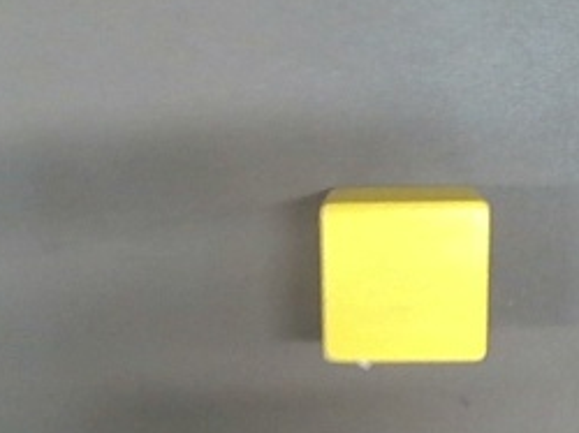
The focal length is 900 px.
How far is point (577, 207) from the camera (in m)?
0.314
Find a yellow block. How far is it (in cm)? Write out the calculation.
Location: (406, 253)
Endpoints: (323, 275), (487, 275)
Span in pixels = 487 - 323 = 164 px
Real span ≈ 4.9 cm
Distance from the camera = focal length · real span / span in pixels = 900 · 4.9 / 164 = 26.9 cm
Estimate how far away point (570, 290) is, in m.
0.320
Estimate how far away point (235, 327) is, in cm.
32.5
